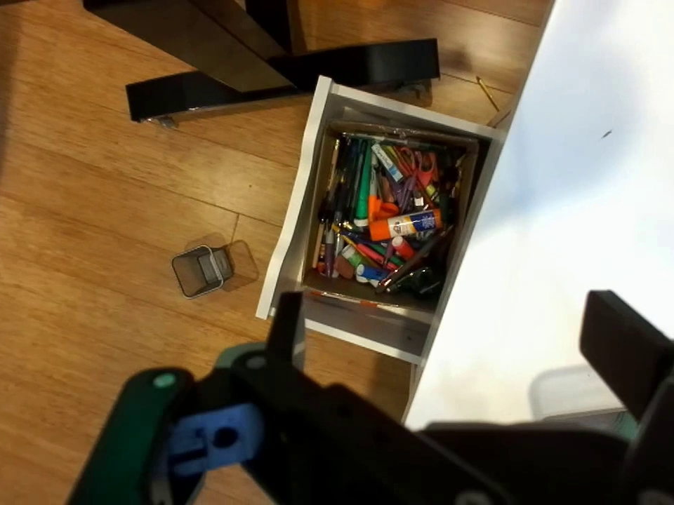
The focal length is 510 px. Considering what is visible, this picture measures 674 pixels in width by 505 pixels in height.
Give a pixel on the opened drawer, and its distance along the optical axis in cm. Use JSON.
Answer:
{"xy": [294, 196], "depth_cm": 69.6}

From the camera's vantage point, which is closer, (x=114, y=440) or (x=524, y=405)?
(x=114, y=440)

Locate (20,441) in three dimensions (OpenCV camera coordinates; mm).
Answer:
(-832, 499, 1369)

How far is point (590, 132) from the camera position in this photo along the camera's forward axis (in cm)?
35.5

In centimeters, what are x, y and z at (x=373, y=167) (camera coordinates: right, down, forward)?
(5.2, -12.3, 74.3)

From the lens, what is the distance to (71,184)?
124.2 centimetres

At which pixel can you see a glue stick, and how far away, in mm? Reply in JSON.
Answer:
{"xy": [406, 224], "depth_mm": 730}

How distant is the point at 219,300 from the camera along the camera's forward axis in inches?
48.23

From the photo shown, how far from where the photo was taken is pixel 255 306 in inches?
47.82

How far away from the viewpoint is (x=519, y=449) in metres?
0.090

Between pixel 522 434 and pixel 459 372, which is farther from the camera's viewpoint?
pixel 459 372

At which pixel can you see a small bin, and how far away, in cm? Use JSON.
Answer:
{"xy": [198, 271], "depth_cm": 116.6}

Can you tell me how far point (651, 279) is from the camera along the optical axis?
0.363 metres

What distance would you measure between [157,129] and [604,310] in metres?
1.191

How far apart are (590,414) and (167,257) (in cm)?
103.9

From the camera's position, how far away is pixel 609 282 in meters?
0.369

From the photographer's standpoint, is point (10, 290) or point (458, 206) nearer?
point (458, 206)

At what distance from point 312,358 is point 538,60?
96.8 cm

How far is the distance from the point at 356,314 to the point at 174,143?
2.157 ft

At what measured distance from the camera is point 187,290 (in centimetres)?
113.7
